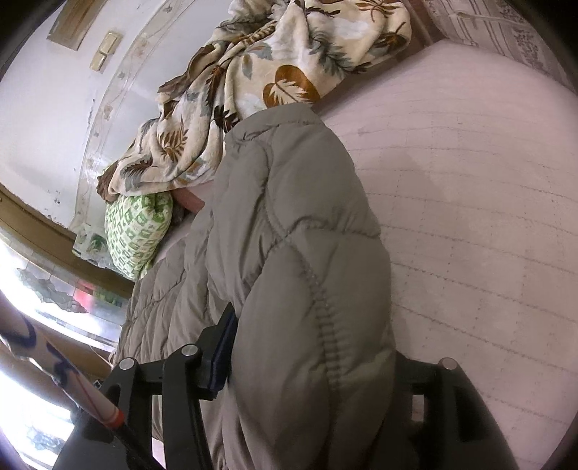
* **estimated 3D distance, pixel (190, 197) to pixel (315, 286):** 24 inches
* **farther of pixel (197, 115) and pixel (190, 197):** Pixel (190, 197)
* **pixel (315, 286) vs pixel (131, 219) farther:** Pixel (131, 219)
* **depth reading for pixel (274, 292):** 3 inches
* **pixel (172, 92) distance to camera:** 18 inches
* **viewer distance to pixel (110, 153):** 27 inches
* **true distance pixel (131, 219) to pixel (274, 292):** 25 inches
